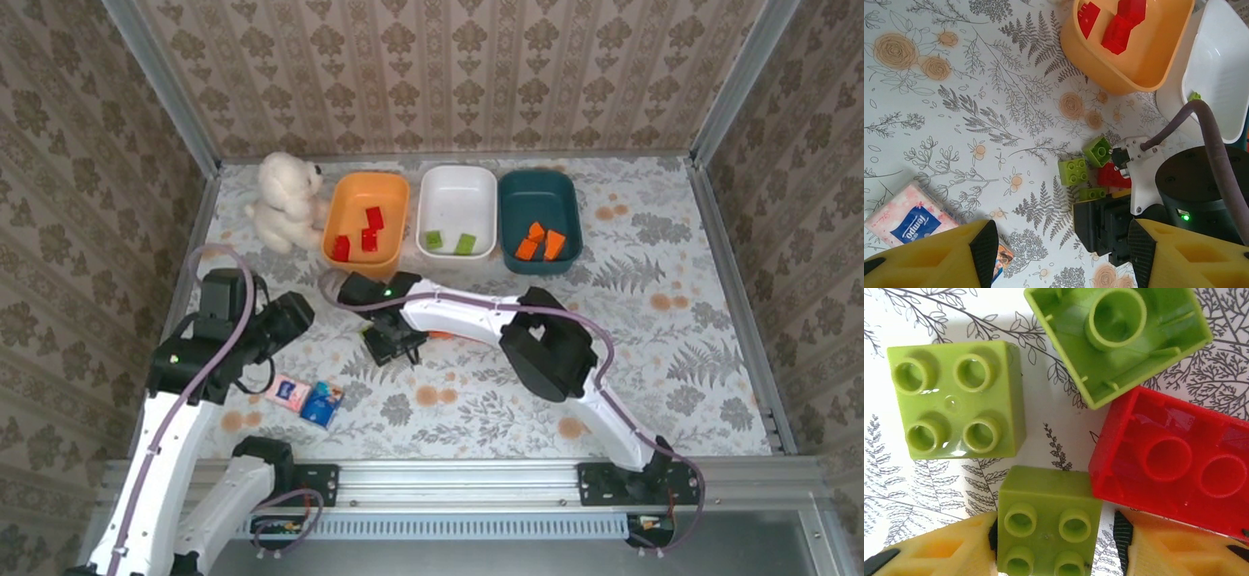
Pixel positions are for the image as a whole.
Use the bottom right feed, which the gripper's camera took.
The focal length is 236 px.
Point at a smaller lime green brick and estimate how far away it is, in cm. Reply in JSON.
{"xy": [1047, 522], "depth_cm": 7.1}
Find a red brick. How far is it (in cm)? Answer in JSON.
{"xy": [1176, 469], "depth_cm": 6.1}
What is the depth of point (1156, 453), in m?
0.065
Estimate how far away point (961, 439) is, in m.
0.065
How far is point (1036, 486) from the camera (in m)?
0.074
